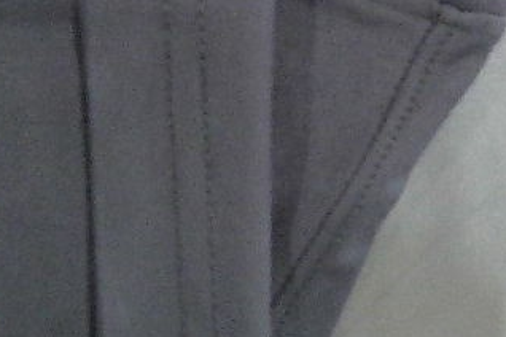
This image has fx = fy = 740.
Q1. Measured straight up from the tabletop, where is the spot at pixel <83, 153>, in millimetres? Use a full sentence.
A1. Measured up from the tabletop, the spot at pixel <83, 153> is at 0 mm.

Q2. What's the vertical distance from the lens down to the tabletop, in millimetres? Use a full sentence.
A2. The camera is 144 mm above the tabletop.

